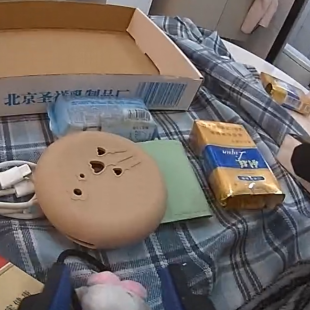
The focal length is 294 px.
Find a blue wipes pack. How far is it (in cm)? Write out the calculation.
Pixel: (100, 116)
Opposite edges: (47, 115), (154, 120)
Apparent size = √((154 − 47)² + (120 − 115)²) = 107 px
True size ≈ 8.0 cm
Depth = focal length × true size / apparent size = 294 × 8.0 / 107 = 22.0 cm
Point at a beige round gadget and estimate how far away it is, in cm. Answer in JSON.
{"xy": [104, 192], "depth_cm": 16.8}
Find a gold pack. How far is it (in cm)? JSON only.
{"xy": [238, 168], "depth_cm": 20.4}
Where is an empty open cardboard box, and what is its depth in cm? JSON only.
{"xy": [50, 53], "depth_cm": 29.2}
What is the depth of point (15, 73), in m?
0.260
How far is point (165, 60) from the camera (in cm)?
29.9
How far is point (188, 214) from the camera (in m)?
0.191
